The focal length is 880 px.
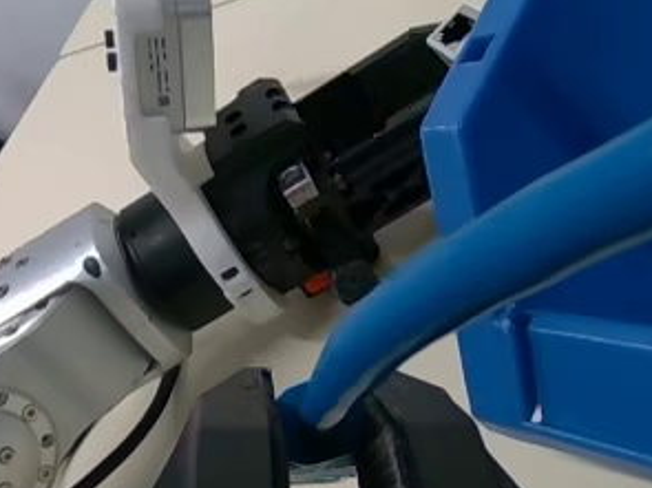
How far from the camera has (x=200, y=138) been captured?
0.27 meters

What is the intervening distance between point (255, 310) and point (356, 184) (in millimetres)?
50

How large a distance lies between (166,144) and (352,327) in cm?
17.9

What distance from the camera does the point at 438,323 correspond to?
67mm

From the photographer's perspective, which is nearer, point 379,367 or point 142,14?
point 379,367

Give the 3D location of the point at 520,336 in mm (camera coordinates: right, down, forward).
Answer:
(37, 18, 173)

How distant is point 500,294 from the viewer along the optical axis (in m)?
0.07

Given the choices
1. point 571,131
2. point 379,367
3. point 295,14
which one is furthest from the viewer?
point 295,14

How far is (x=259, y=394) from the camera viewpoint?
8.5 cm

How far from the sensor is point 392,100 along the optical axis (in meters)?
0.27

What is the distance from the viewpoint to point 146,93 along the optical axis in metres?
0.24

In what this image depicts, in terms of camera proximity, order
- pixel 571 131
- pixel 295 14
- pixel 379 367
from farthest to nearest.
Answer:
pixel 295 14 → pixel 571 131 → pixel 379 367

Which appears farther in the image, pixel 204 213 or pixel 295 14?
pixel 295 14

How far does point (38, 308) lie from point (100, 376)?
0.03 meters

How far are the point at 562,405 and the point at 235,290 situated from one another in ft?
0.38

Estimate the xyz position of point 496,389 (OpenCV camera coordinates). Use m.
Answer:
(0.034, 0.030, 0.181)

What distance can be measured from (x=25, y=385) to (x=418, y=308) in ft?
0.69

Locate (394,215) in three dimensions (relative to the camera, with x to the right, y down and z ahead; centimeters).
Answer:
(2.0, -0.8, 26.9)

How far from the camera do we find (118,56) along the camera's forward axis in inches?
9.14

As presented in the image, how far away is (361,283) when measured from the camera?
0.901 ft

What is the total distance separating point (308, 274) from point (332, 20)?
0.18m

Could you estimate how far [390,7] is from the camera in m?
0.39
